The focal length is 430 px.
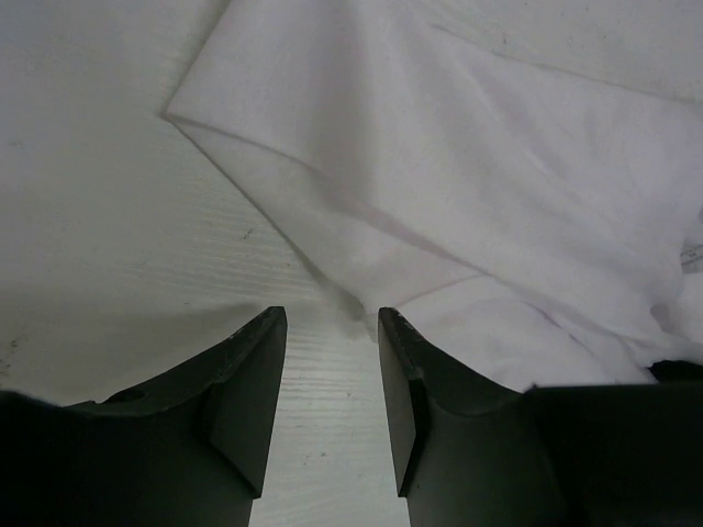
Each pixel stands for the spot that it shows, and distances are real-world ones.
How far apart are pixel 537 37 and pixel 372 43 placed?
9.1 cm

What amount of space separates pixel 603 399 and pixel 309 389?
15.3 centimetres

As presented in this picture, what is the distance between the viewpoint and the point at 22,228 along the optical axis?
4.74 inches

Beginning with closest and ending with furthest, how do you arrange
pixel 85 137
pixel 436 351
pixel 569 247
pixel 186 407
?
pixel 186 407 < pixel 436 351 < pixel 85 137 < pixel 569 247

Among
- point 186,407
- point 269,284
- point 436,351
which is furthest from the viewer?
point 269,284

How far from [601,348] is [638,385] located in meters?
0.25

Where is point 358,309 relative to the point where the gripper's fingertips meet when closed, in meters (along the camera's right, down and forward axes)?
(0.011, 0.000, 0.030)

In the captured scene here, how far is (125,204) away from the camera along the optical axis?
0.13 metres

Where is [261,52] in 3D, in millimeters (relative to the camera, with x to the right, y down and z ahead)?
(-27, -72, 141)

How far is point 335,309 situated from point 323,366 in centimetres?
2.5

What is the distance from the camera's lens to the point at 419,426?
0.215ft

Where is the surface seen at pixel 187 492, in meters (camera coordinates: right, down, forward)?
(-0.024, 0.034, 0.064)

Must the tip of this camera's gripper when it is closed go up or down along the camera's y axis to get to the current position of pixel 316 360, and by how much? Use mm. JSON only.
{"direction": "down", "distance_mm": 21}

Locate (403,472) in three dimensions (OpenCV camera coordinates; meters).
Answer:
(0.012, 0.041, 0.085)

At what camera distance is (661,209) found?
0.848ft

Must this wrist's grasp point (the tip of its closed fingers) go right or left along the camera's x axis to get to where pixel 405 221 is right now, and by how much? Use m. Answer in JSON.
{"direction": "right", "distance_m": 0.031}

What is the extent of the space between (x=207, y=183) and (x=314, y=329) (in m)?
0.07

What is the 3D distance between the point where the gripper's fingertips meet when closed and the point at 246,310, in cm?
3.2

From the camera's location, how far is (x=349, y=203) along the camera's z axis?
167mm

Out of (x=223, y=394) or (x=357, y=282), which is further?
(x=357, y=282)

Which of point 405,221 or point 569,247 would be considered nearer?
point 405,221

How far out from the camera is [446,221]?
0.19 m

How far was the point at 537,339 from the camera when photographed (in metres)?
0.23

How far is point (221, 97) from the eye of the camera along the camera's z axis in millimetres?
138

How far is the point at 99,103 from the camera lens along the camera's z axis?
12.3 cm

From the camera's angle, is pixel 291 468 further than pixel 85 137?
Yes

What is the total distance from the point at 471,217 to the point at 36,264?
0.550ft
